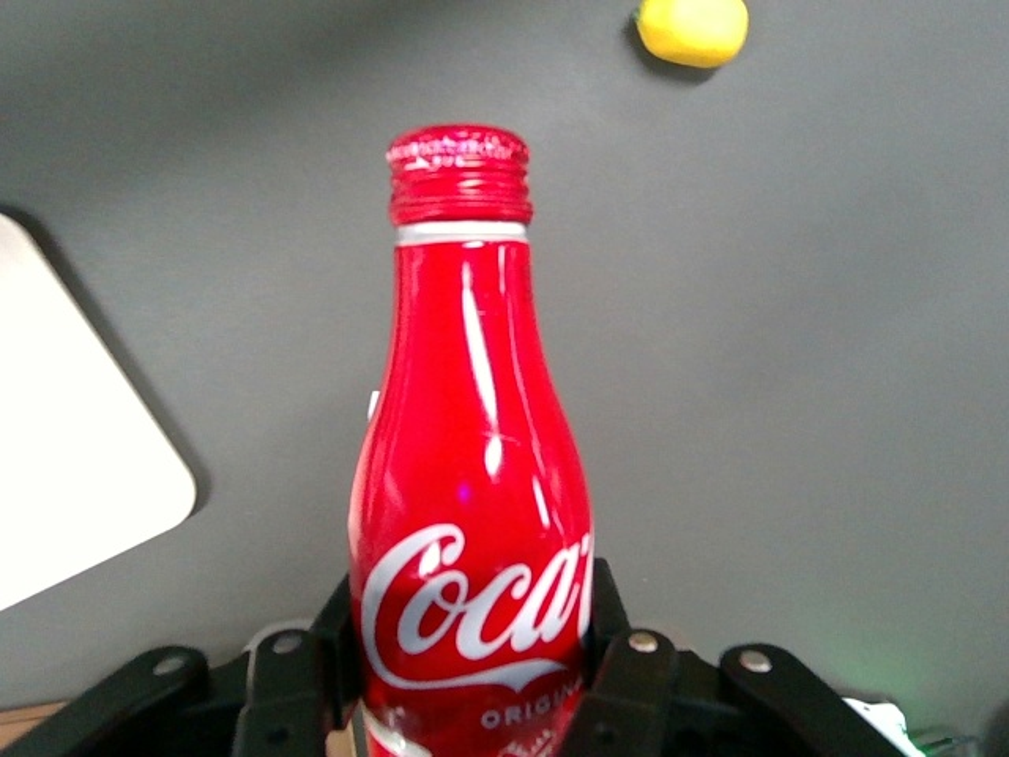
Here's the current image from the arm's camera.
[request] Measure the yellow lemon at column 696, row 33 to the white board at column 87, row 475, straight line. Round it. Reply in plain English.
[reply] The vector from the yellow lemon at column 696, row 33 to the white board at column 87, row 475 has a length of 55 cm.
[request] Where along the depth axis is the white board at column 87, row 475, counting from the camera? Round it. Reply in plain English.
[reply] In camera coordinates, the white board at column 87, row 475 has a depth of 47 cm.
